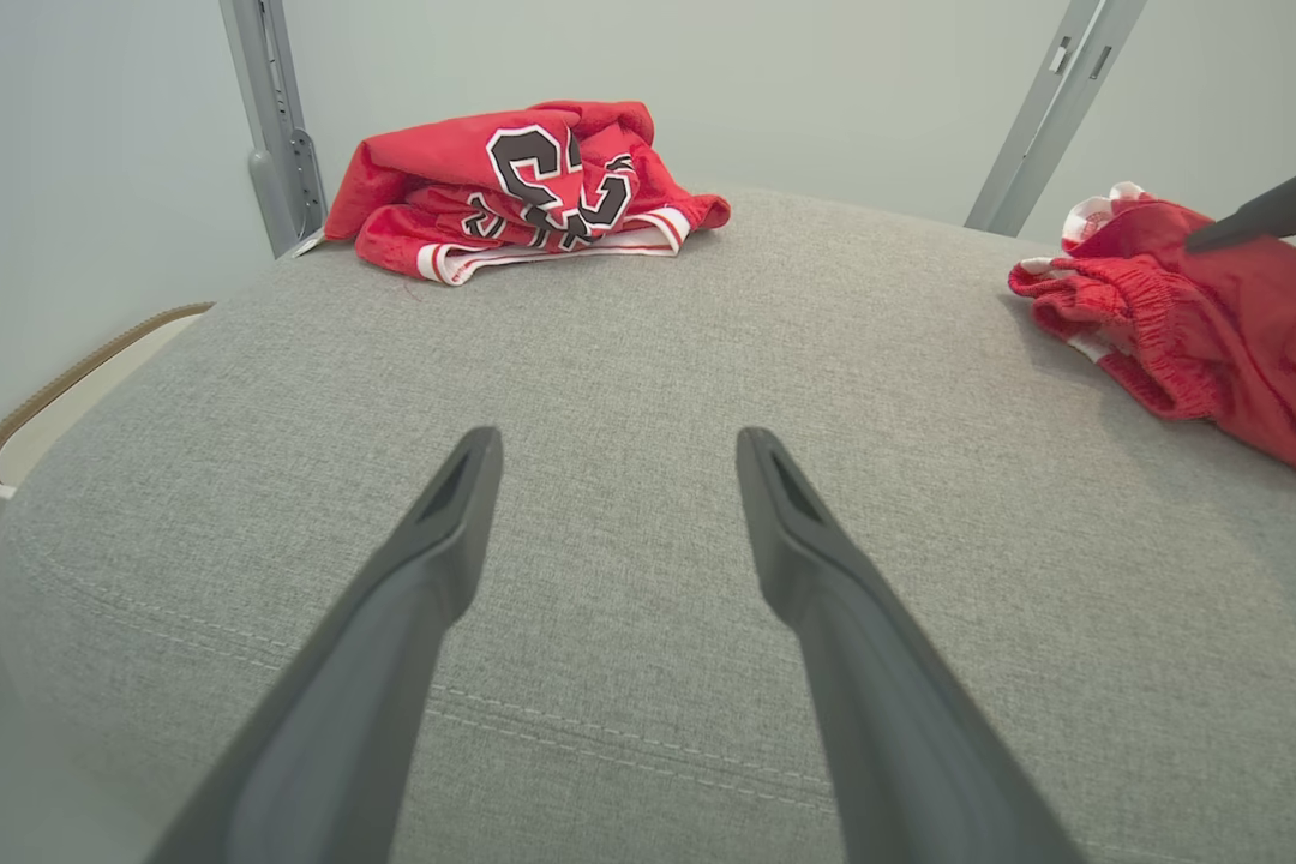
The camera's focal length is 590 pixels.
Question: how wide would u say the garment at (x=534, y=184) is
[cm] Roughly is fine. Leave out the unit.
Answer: 8

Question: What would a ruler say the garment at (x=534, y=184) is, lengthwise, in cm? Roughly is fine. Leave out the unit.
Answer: 22

